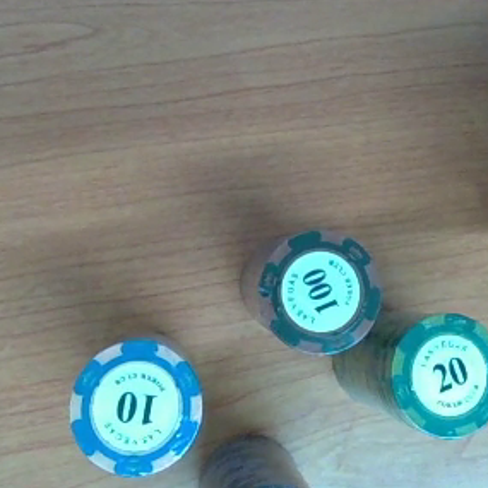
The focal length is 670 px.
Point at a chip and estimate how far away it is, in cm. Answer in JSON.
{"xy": [136, 404], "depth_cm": 20.1}
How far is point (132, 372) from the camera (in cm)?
20.2
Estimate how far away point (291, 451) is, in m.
0.271
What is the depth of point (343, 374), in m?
0.265
